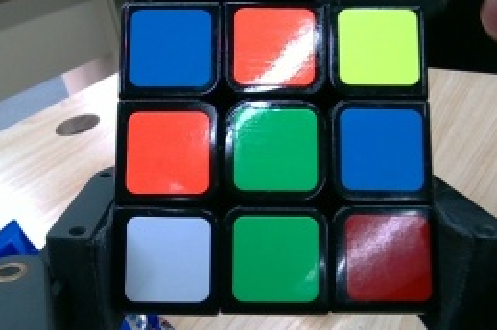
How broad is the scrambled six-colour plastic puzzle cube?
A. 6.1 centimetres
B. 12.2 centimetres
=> A
